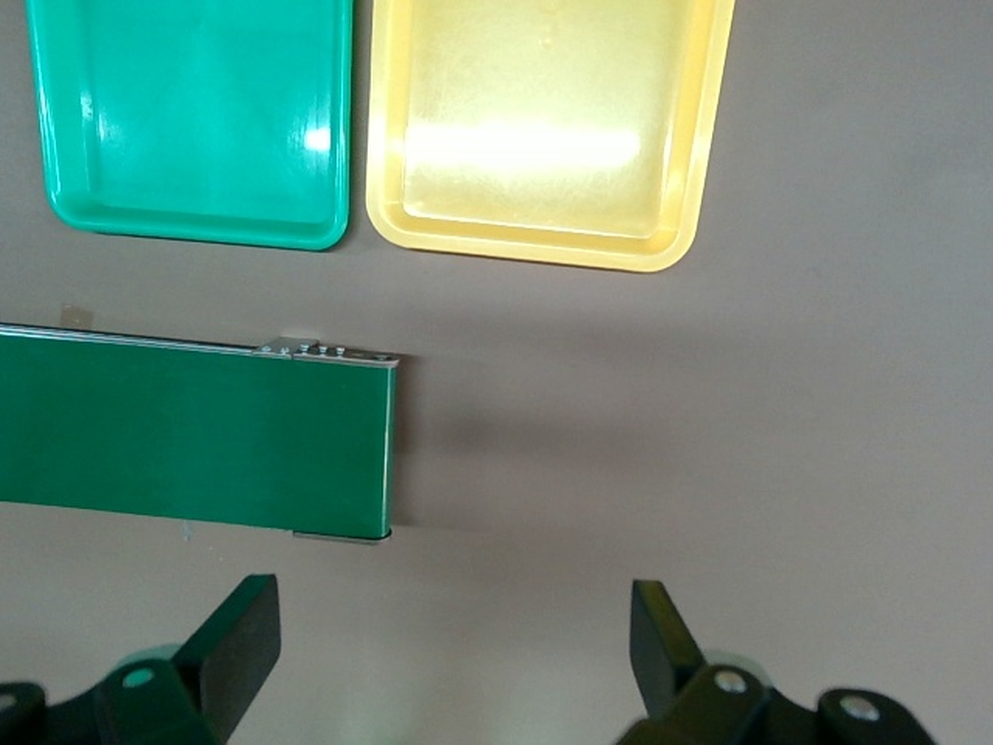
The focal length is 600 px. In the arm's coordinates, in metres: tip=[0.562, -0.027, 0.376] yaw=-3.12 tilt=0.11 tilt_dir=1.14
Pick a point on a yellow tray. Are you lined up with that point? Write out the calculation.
Yellow tray: pixel (543, 128)
Where the gripper would land: (504, 350)
Offset right in the image ≈ 0.035 m
Offset up in the image ≈ 0.184 m
Image right, in the arm's axes = (cos(yaw), sin(yaw)) = (cos(-3.12), sin(-3.12)) = (-1.000, -0.022)
Image up, in the arm's axes = (-sin(yaw), cos(yaw)) = (0.022, -1.000)
Move = offset right × image right + offset up × image up = 0.035 × (-1.000, -0.022) + 0.184 × (0.022, -1.000) = (-0.031, -0.185) m
Target = tip + move = (0.562, -0.027) + (-0.031, -0.185) = (0.531, -0.212) m
Length of the move = √((-0.031)² + (-0.185)²) = 0.188 m
Lined up (within 0.02 m)? 0.188 ≥ 0.02, so no
